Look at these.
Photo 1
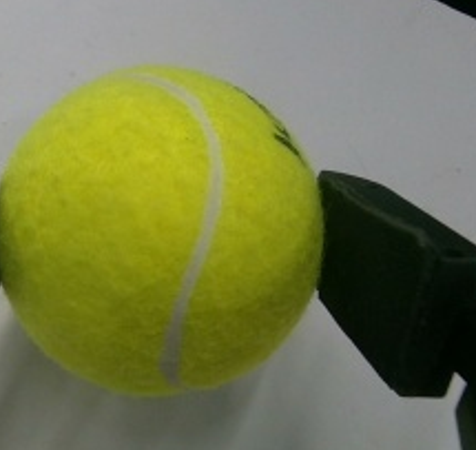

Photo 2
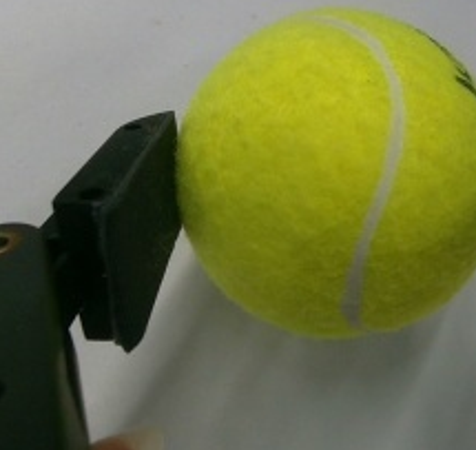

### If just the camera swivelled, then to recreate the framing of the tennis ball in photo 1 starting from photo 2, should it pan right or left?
right

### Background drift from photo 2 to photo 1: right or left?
left

